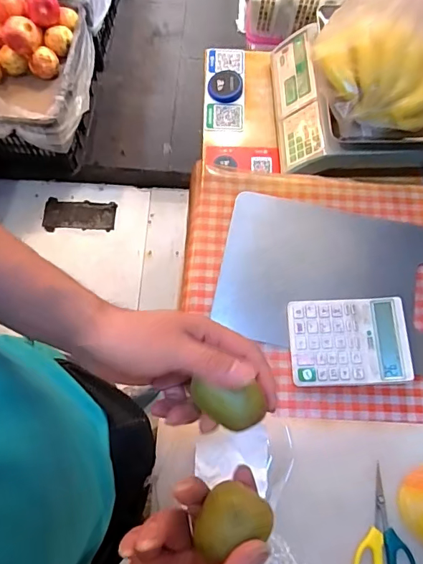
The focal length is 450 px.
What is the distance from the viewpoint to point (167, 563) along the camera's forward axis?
0.31m

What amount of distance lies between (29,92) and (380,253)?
1.27 metres

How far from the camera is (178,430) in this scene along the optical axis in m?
0.54

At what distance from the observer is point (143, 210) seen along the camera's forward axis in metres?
1.66

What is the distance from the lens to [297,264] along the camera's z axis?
0.69 m

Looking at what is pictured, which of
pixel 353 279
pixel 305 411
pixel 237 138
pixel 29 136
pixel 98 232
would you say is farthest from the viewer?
pixel 98 232

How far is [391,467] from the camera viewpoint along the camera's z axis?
573mm

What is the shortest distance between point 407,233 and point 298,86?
0.43m

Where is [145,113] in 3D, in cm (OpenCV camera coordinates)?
(-26.2, -67.8, 178.8)

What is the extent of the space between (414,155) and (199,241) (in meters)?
0.49

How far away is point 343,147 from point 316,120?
100 millimetres

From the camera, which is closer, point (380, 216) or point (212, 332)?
point (212, 332)

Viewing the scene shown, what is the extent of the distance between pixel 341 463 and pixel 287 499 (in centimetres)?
8.6

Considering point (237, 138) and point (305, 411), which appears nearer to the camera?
point (305, 411)

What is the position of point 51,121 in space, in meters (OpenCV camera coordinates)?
(-0.483, -0.488, 1.357)

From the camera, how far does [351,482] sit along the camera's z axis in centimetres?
57.1

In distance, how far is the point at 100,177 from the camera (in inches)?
65.16

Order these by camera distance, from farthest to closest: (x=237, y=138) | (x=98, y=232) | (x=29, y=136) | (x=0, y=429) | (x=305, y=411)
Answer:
(x=98, y=232), (x=29, y=136), (x=237, y=138), (x=305, y=411), (x=0, y=429)

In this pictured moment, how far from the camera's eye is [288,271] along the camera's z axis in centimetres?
68.7

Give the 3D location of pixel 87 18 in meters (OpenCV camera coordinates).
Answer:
(-0.427, -0.905, 1.531)

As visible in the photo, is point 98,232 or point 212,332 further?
point 98,232

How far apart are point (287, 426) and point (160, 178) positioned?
1.24 m

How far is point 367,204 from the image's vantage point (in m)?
0.73
